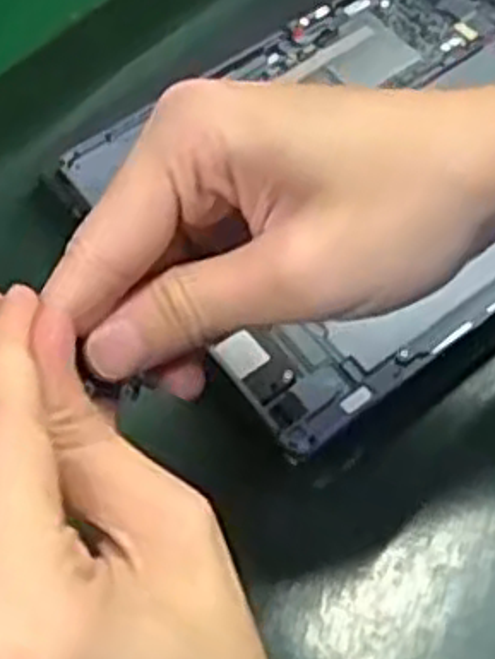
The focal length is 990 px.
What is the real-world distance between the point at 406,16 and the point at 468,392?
17.8cm

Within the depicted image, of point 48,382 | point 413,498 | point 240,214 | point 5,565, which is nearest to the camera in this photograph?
point 5,565

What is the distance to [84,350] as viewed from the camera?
0.843 feet

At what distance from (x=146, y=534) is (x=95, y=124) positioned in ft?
0.812

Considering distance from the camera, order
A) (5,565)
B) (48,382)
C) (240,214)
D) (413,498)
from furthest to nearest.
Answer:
(413,498), (240,214), (48,382), (5,565)

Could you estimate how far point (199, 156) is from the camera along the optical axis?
243 millimetres

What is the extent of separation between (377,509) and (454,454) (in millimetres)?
37

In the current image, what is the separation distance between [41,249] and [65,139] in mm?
50

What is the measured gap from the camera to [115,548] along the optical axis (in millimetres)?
230

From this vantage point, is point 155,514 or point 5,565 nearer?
point 5,565

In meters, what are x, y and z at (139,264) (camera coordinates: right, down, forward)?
(-0.027, -0.017, 0.249)

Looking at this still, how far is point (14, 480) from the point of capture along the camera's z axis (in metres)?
0.203

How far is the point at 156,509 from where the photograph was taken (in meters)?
0.235

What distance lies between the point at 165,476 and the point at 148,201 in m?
0.067

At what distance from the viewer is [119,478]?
235mm

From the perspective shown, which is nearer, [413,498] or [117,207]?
[117,207]

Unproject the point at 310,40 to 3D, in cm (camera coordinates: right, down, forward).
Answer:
(3.0, -13.4, 44.5)

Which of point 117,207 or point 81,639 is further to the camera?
point 117,207

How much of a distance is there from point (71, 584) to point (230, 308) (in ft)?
0.266

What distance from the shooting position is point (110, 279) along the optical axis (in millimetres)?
247

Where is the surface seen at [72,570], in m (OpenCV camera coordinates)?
(-0.034, 0.046, 0.200)

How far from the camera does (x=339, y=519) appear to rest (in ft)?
1.256

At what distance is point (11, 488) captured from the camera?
0.660ft
